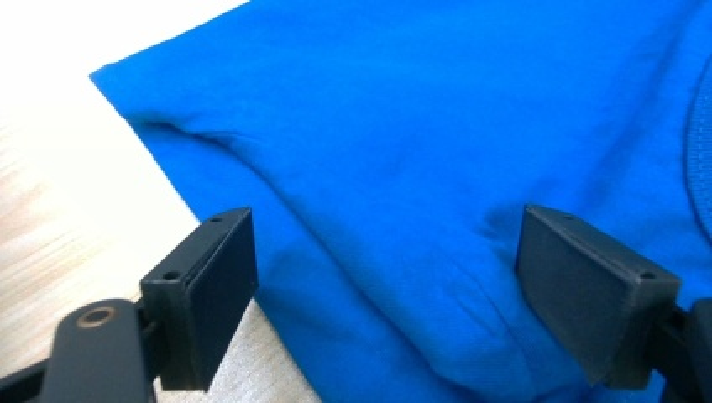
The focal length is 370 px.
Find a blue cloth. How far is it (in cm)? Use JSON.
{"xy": [382, 120], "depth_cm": 13.0}
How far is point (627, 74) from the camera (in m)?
0.142
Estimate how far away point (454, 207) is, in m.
0.106
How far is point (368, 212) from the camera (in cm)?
10.3
